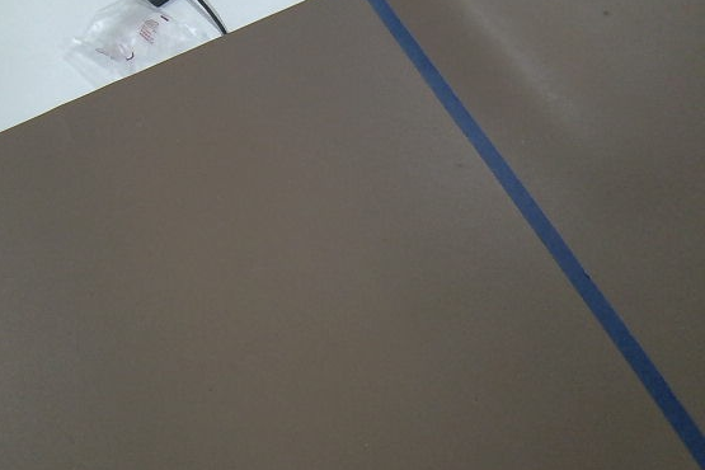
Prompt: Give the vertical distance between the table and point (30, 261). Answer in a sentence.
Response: Its height is 0.0 in.

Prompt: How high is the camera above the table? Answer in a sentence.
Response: The camera is at 12.0 in.

